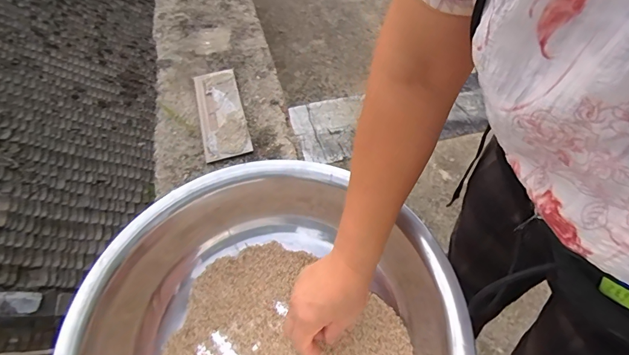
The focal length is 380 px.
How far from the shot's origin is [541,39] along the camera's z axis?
0.179 m

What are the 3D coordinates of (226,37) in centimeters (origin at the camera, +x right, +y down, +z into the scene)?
(-19.7, -31.4, 84.2)

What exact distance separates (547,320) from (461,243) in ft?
0.507

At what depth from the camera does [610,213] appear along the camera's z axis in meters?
0.197

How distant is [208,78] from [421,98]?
0.545 m

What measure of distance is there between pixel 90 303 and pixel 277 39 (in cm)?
169.7

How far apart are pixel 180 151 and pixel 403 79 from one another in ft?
1.495

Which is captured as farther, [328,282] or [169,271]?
[169,271]

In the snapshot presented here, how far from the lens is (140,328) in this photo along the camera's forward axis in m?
0.419

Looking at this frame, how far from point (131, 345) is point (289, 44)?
1684 millimetres

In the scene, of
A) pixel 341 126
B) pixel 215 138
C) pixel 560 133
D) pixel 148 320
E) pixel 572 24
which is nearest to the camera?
pixel 572 24

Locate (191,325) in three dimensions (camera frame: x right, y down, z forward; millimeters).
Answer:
(-149, 178, 463)

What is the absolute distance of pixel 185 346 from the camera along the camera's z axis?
0.449 metres

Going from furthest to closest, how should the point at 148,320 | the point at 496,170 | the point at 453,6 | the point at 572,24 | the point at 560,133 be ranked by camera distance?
the point at 496,170 → the point at 148,320 → the point at 453,6 → the point at 560,133 → the point at 572,24

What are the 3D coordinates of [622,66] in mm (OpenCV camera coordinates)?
(126, -46, 151)

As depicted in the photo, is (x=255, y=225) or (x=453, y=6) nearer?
(x=453, y=6)

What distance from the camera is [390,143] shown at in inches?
13.18

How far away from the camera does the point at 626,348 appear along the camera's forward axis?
408mm

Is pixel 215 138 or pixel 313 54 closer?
pixel 215 138

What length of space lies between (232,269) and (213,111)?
0.316 meters

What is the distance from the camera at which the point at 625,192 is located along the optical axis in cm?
18.0

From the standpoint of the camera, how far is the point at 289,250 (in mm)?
513

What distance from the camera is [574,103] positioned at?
0.566ft
